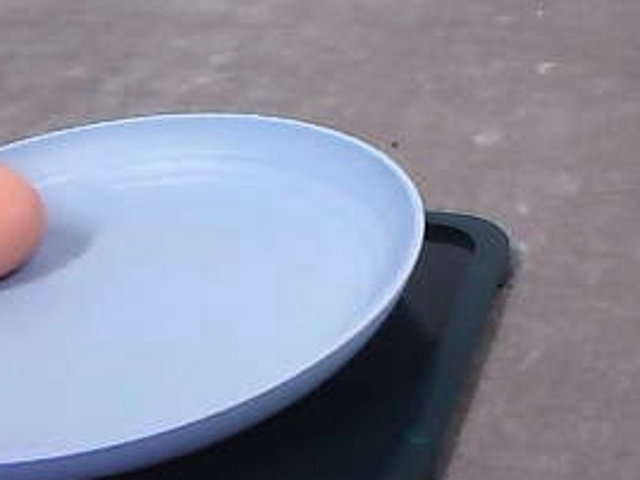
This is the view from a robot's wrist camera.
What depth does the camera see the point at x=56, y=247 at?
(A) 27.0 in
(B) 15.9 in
B
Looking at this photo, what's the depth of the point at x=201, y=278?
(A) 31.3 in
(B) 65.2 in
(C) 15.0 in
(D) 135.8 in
C
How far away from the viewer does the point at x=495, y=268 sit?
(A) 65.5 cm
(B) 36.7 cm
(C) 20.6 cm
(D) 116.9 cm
B
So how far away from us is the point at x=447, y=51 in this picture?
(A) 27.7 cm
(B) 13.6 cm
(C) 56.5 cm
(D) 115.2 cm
C
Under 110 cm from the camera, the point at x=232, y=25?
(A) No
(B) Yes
B
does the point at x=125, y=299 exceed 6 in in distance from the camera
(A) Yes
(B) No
A
